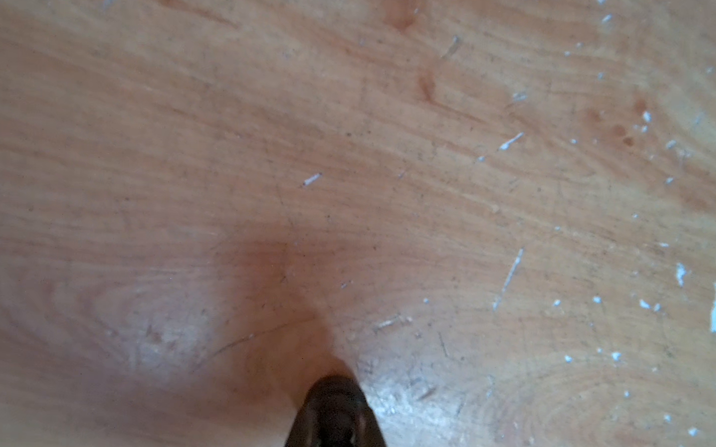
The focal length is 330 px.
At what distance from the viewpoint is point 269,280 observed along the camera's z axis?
100 millimetres

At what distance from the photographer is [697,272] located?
0.444ft

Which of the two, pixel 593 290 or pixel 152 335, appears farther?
pixel 593 290

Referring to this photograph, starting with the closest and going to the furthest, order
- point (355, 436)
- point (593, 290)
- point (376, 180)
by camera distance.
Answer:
point (355, 436), point (376, 180), point (593, 290)

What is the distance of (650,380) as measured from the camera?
13.5cm

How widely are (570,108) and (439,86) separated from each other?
0.047 metres

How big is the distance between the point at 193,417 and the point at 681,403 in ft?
0.598

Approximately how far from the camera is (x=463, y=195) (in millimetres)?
112

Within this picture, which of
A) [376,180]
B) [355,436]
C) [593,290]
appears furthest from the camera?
[593,290]

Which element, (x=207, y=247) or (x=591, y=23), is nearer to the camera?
(x=207, y=247)

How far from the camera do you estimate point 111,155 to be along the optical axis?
0.088 m

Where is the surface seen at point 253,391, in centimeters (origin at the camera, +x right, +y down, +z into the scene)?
(-3.3, 4.9, 10.1)

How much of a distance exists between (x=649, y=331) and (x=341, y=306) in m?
0.118

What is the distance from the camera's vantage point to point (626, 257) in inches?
5.03

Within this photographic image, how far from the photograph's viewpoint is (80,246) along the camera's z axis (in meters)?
0.087

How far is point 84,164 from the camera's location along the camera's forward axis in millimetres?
86

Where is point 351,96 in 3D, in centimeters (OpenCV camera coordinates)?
(-0.2, -3.5, 10.1)

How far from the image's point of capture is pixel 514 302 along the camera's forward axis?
0.119 metres

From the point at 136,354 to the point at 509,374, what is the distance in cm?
12.2

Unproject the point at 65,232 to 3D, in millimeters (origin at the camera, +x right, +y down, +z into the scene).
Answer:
(-81, 2, 86)

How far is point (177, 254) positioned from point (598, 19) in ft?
0.494

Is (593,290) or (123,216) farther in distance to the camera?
(593,290)

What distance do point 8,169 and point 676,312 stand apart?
8.80 inches
